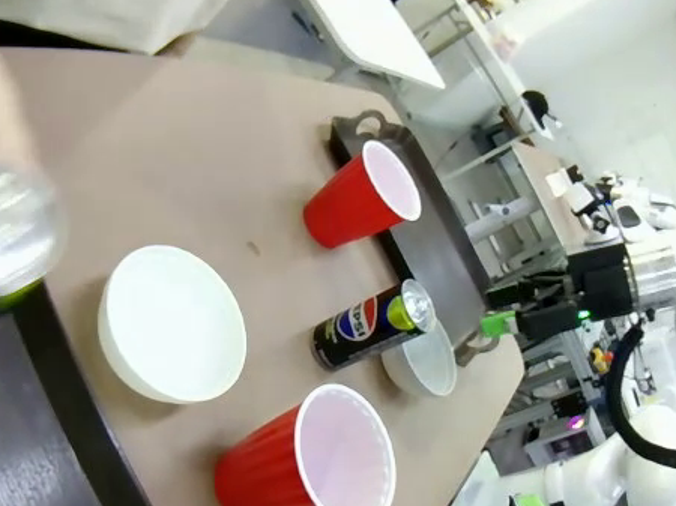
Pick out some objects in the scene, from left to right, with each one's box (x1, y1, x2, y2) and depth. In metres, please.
- white bowl: [99, 245, 246, 404], 0.347 m
- red plastic cup: [303, 141, 421, 248], 0.531 m
- black tray: [329, 110, 491, 344], 0.853 m
- white bowl: [382, 323, 457, 396], 0.628 m

